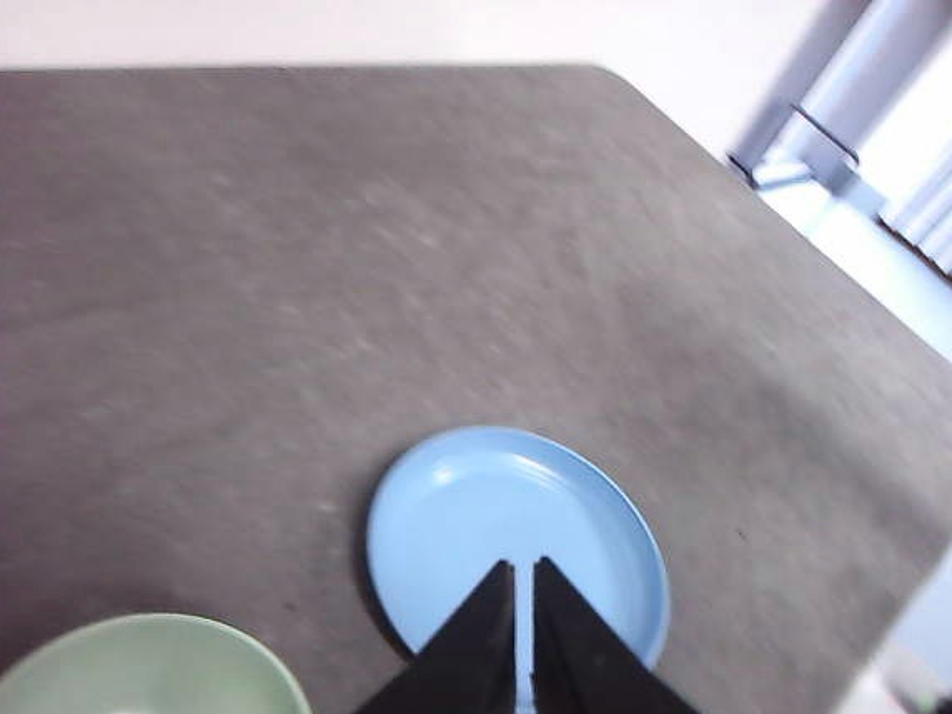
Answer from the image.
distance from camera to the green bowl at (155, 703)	14.5 in.
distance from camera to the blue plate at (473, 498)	20.3 in.
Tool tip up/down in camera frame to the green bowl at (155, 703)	Down.
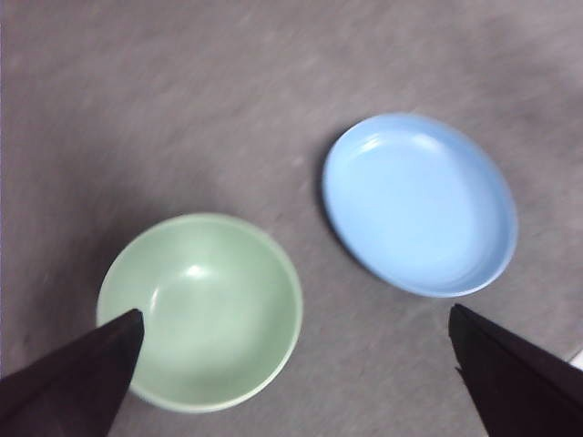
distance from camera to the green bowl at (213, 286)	13.9 in.
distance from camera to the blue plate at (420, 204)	17.0 in.
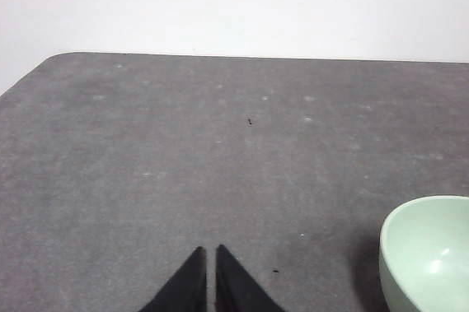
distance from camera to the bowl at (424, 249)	10.2 in.
